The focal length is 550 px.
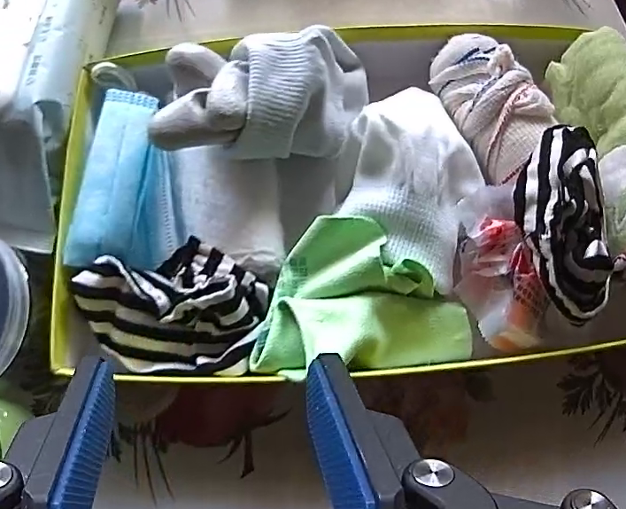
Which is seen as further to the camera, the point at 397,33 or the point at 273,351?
the point at 397,33

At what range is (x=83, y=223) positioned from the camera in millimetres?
212

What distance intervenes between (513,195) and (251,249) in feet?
0.347

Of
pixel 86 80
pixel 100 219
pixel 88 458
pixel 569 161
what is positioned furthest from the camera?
pixel 86 80

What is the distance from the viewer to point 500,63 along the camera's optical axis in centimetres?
22.2

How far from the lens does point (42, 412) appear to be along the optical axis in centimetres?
22.9

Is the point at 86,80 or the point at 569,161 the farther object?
the point at 86,80

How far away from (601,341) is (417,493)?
0.188m

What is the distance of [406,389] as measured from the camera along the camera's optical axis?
230 mm

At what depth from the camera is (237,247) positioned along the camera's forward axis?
0.717ft

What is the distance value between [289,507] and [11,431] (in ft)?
0.401

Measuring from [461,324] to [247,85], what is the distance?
0.128m

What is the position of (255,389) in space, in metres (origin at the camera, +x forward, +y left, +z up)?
(0.231, 0.024, -0.059)

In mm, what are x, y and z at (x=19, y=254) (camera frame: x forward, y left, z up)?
(217, 129, -1)

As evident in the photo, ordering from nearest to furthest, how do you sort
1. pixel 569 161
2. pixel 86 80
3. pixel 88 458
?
1. pixel 88 458
2. pixel 569 161
3. pixel 86 80

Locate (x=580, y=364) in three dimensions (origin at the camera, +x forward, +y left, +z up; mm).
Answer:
(231, -127, -51)

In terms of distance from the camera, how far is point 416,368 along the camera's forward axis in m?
0.197

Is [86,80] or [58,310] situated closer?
[58,310]

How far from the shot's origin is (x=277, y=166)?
0.241 m

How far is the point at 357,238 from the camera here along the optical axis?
0.690ft

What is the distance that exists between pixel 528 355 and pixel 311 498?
107 mm

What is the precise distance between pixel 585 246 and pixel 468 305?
54mm

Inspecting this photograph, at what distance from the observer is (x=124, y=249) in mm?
216
